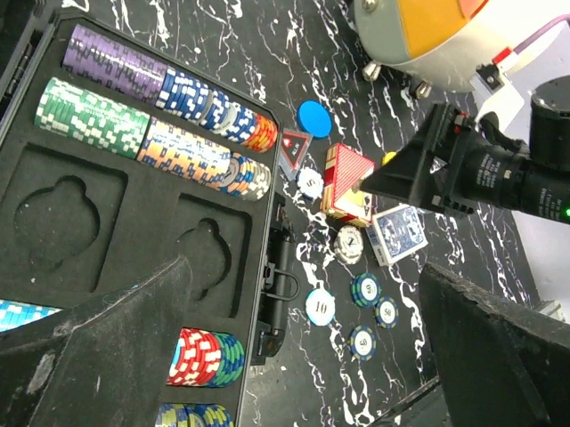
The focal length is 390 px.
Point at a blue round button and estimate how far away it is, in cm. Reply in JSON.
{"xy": [315, 122], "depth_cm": 48.8}
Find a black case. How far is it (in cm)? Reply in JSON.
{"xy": [145, 205], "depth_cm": 29.0}
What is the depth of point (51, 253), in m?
0.265
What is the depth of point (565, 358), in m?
0.061
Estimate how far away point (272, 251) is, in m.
0.396
